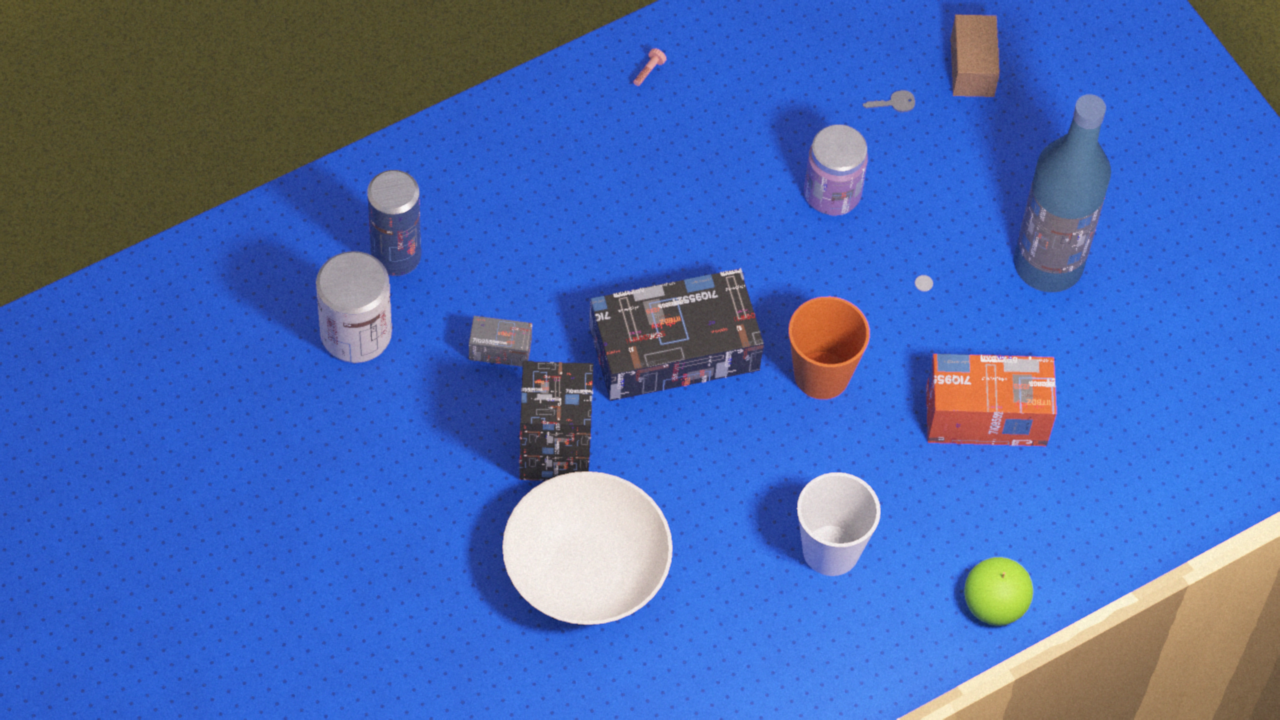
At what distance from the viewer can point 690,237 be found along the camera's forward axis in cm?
376.3

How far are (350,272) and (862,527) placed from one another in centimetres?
58.0

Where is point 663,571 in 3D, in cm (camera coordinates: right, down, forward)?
(2.3, 21.0, 351.9)

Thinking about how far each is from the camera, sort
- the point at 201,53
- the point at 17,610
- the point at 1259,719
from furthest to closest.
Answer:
the point at 201,53, the point at 1259,719, the point at 17,610

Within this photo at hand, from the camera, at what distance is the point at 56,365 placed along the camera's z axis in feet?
12.009

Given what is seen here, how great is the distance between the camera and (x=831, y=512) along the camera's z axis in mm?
3579

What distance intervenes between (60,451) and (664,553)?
629mm

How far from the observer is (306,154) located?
457.5cm

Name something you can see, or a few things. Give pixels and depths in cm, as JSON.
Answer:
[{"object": "cup", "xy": [826, 345], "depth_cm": 368.7}, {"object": "bottle", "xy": [1064, 203], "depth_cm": 359.1}]

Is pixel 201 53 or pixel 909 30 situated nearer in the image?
pixel 909 30

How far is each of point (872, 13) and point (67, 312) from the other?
943 millimetres

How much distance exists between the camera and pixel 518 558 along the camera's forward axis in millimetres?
3542

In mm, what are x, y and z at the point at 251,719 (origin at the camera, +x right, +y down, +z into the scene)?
(-382, 353, 3477)

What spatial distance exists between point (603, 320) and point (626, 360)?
0.171 feet

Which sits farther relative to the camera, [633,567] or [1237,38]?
[1237,38]

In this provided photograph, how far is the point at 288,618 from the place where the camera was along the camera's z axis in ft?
11.585

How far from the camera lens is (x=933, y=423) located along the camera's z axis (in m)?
3.615

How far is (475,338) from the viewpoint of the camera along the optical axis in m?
3.651
